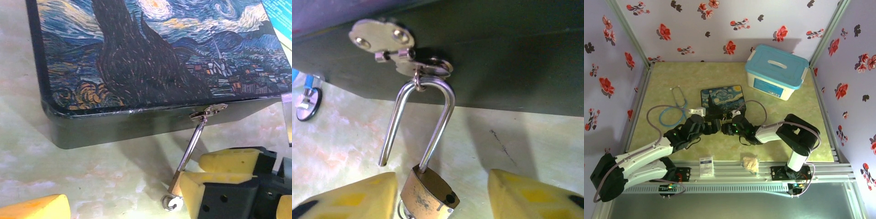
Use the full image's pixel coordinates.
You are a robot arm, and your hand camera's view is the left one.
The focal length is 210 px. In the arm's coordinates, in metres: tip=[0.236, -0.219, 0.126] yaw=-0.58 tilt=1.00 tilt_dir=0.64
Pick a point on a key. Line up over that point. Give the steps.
Key: pixel (170, 203)
Where the gripper would land: (114, 203)
Gap right in the image ≈ 0.055 m
Gap up in the image ≈ 0.002 m
Image right, in the arm's axes = (cos(yaw), sin(yaw)) = (cos(-0.58), sin(-0.58)) = (0.836, -0.548)
Image up, in the arm's axes = (-sin(yaw), cos(yaw)) = (0.548, 0.836)
Move = gap right * image right + gap up * image up = 0.055 * (0.836, -0.548) + 0.002 * (0.548, 0.836) = (0.047, -0.028) m
Target = tip + move = (0.236, -0.219) + (0.047, -0.028) = (0.283, -0.247) m
Length of the move = sqrt(0.047^2 + (-0.028)^2) = 0.055 m
Lined up already (within 0.02 m)? 0.055 >= 0.02, so no
